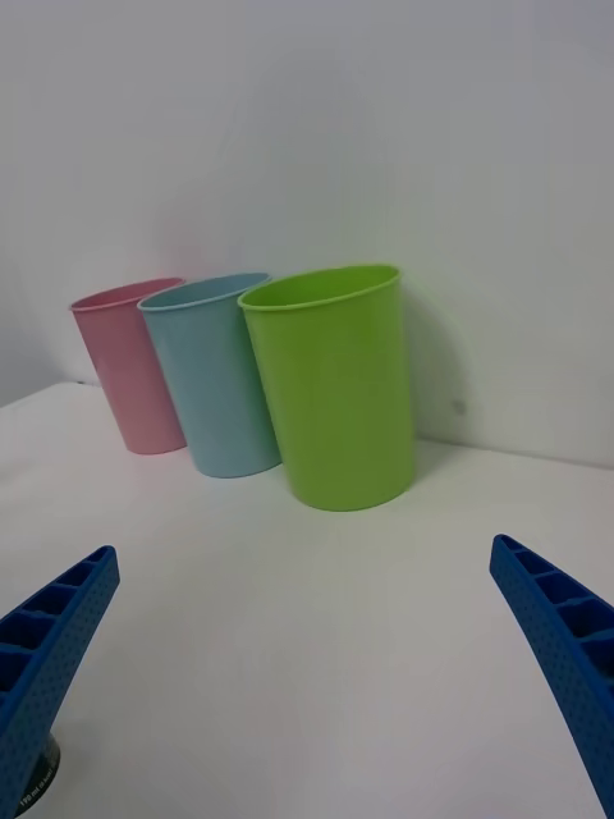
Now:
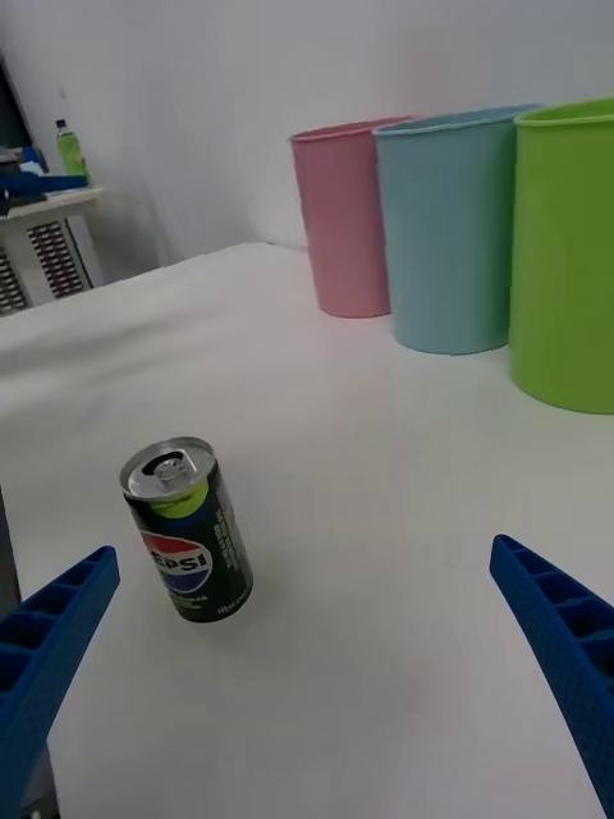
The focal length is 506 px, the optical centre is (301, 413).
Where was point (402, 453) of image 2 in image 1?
[200, 585]
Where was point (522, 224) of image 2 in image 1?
[264, 375]
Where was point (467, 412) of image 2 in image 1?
[255, 532]
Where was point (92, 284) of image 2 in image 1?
out of view
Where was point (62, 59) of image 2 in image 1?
out of view
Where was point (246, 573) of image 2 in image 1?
[50, 752]
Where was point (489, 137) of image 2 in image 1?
[228, 309]
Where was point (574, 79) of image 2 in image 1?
[291, 255]
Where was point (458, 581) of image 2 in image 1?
[246, 697]
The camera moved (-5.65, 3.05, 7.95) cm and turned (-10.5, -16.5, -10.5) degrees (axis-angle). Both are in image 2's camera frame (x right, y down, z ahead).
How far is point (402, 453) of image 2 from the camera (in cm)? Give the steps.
Match in image 1: (200, 585)
Lens distortion: small
Without the rotation = (200, 585) rotated by (10.5, 16.5, 10.5) degrees = (328, 477)
Disparity in x = 328 - 402 = -74 px
Pixels from centre = 328 - 301 = 27 px
Depth = (focal length * move right - pixels from centre * move ahead) / disparity = (506 * (-5.65) - 27 * 7.95) / (-74) = (-2858.9 - 214.65) / (-74) = -3073.55 / (-74) = 41.5 cm
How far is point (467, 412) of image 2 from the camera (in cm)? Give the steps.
Match in image 1: (255, 532)
Lens distortion: small
Without the rotation = (255, 532) rotated by (10.5, 16.5, 10.5) degrees = (389, 441)
Disparity in x = 389 - 467 = -78 px
Pixels from centre = 389 - 301 = 88 px
Depth = (focal length * move right - pixels from centre * move ahead) / disparity = (506 * (-5.65) - 88 * 7.95) / (-78) = (-2858.9 - 699.6) / (-78) = -3558.5 / (-78) = 45.6 cm
